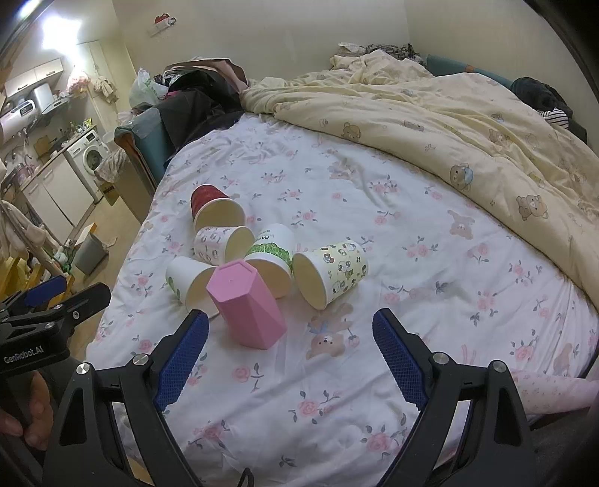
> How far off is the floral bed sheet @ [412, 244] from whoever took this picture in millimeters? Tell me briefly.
Roughly 300 millimeters.
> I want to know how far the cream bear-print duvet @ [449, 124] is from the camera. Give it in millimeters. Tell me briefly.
About 416 millimeters.
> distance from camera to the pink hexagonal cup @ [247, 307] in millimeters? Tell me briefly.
I'd say 204 millimeters.
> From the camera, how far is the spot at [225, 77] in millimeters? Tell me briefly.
Its depth is about 995 millimeters.
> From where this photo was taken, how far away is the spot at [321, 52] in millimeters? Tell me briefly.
Somewhere near 1127 millimeters.
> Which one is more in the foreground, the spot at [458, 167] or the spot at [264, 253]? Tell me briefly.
Pretty sure it's the spot at [264, 253].
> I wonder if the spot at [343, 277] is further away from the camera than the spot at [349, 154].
No
